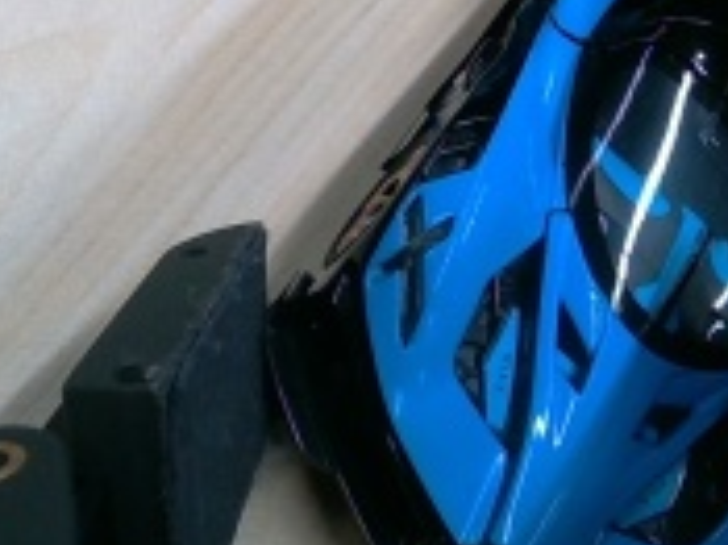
Of the car at pixel [613, 272] and pixel [418, 106], the camera is farther from pixel [418, 106].
In the real scene, pixel [339, 47] and the car at pixel [613, 272] are separated by 0.072 m, point to point.
The z-distance from the camera to pixel [339, 47] is 0.143 m.
